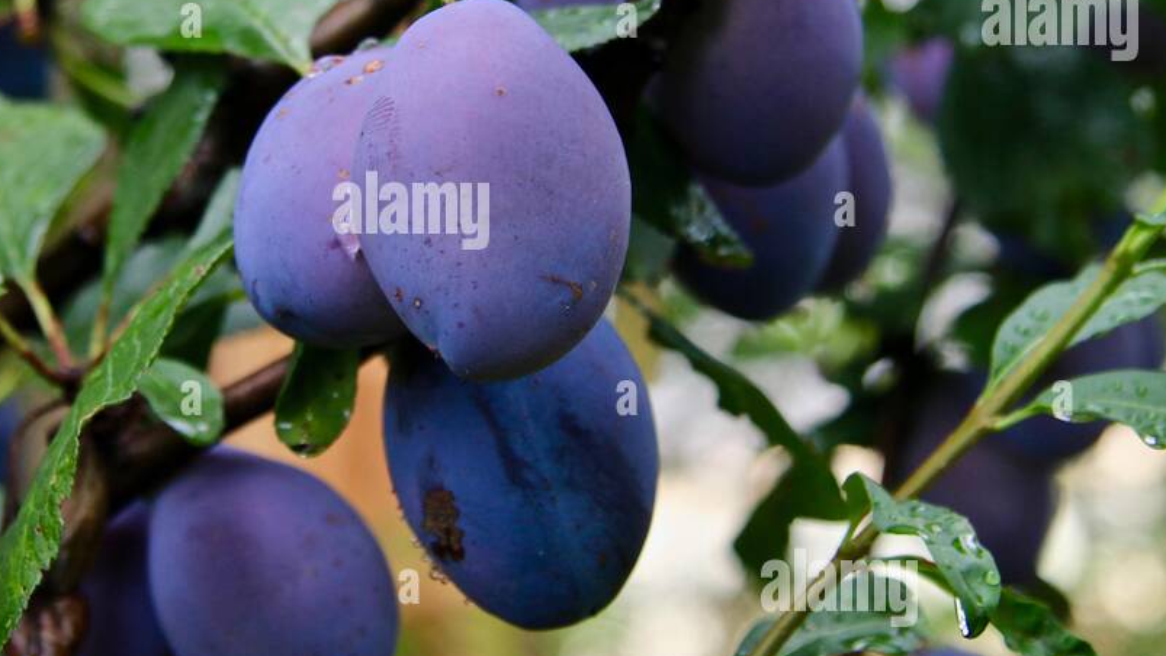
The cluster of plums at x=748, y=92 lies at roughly 34.9 centimeters from the camera.
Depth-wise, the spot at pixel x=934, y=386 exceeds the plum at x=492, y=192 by 18.6 centimeters.
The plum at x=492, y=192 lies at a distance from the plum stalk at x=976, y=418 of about 10.1 centimeters.
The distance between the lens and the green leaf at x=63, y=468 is 31.8 centimeters.
